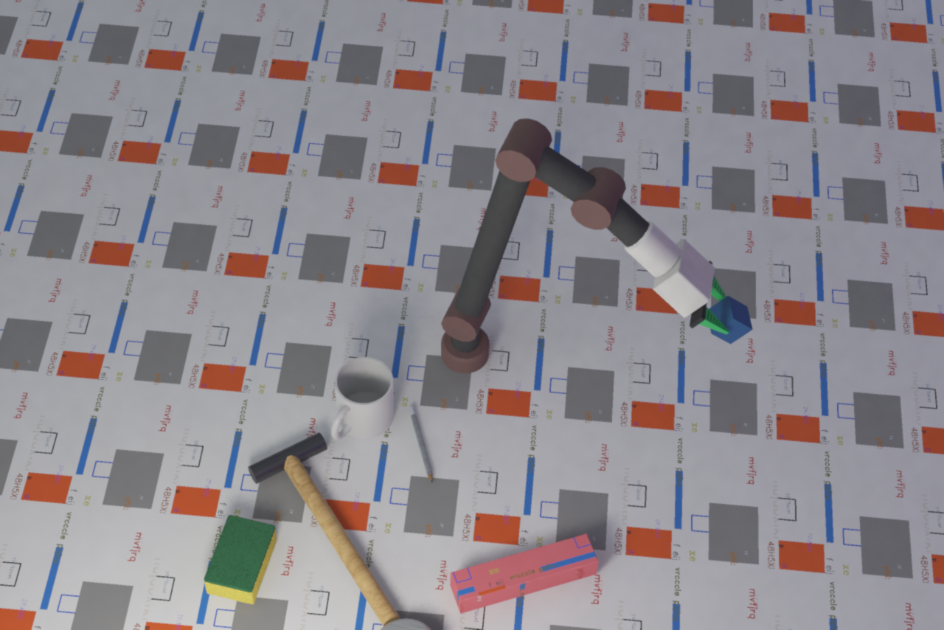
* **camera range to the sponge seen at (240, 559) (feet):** 7.4
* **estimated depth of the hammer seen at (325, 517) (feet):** 7.6
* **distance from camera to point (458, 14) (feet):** 9.6
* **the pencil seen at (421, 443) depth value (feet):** 7.9
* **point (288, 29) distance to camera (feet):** 9.5
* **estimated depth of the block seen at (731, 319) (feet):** 7.2
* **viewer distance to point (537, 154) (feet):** 6.8
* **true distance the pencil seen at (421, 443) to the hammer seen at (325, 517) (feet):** 0.6
